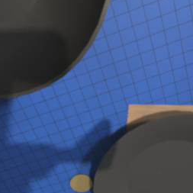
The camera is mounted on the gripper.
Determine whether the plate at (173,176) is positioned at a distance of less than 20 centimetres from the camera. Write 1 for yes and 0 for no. 0
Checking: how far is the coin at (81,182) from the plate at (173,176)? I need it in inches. 4.1 inches.
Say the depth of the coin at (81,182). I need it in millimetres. 281 millimetres.
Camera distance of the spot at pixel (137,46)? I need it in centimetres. 23.2 centimetres.
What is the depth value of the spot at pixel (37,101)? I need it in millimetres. 247 millimetres.
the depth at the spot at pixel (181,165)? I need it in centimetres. 27.4 centimetres.
